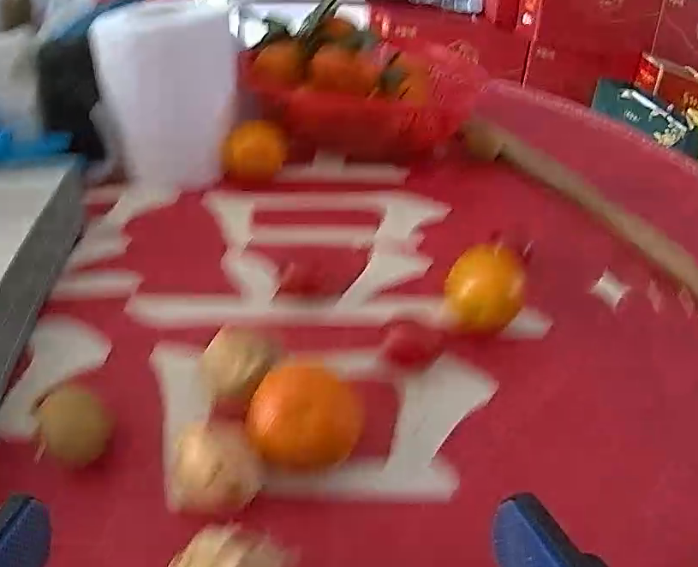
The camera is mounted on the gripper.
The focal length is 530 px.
the point at (9,91) z distance from camera ... 9.5 inches
measured distance the point at (9,91) to the point at (610,345) ... 13.3 inches
distant one of the point at (70,484), the point at (411,331) ... the point at (411,331)
3D dist the point at (411,331) to the point at (312,439) ... 2.7 inches
front-most of the point at (435,424), the point at (312,439) ... the point at (312,439)
the point at (602,492) z-depth ... 6.4 inches
distance from camera to the point at (610,345) ... 8.6 inches
